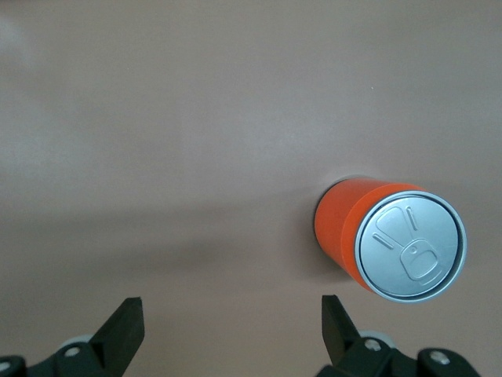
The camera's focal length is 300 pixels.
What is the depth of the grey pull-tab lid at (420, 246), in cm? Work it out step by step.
Real span ≈ 16.3 cm
Edges: (355, 246), (466, 246)
Span in pixels = 466 - 355 = 111 px
Depth = focal length × real span / span in pixels = 300 × 16.3 / 111 = 44.1 cm
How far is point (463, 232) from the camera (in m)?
0.43
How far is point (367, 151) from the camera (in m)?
0.61
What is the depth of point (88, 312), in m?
0.63
